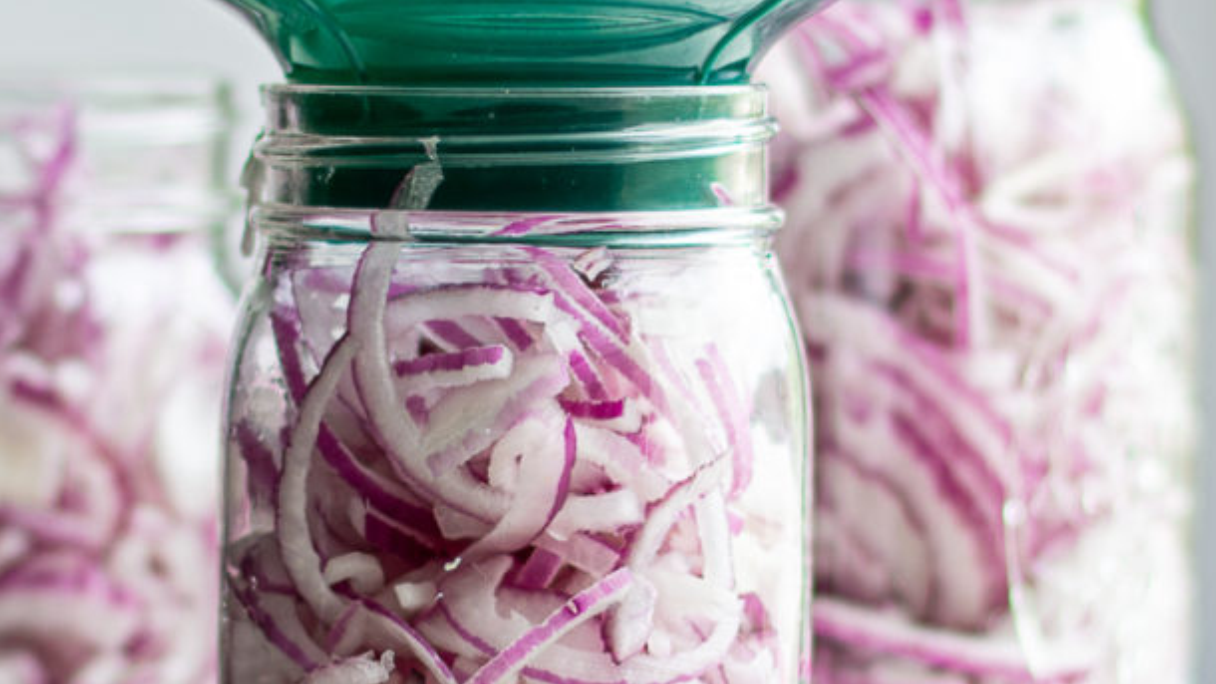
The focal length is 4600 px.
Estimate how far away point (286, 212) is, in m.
0.637
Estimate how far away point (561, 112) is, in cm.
61.7
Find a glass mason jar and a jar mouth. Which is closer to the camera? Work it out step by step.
Glass mason jar: pixel (995, 423), depth ≈ 70.2 cm
Jar mouth: pixel (511, 146), depth ≈ 61.5 cm
Depths: 61.5 < 70.2
Answer: jar mouth
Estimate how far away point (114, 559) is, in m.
0.723
